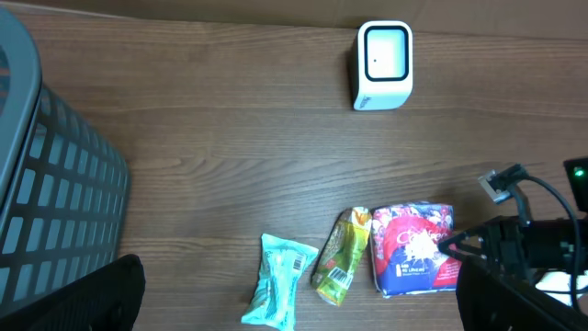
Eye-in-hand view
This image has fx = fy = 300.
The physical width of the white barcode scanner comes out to 97 mm.
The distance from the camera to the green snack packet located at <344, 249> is 428 mm.
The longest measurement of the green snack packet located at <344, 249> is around 138 mm.
